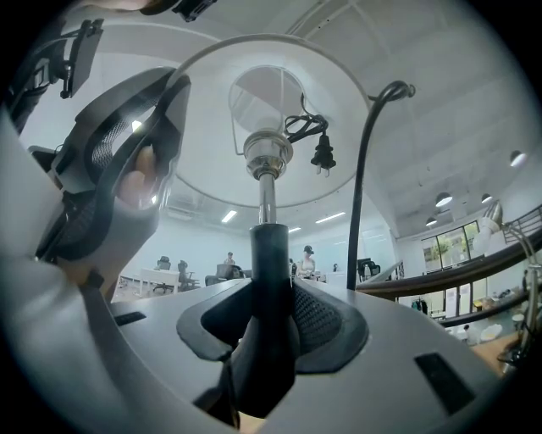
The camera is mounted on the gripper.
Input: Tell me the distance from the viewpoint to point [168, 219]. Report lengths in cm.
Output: 445.3 centimetres
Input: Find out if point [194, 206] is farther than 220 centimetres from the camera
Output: Yes
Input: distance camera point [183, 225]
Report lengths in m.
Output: 4.774 metres
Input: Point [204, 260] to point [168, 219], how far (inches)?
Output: 89.7 inches
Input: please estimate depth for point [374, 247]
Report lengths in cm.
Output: 392.4 centimetres
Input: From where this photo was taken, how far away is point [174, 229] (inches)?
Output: 178.2 inches
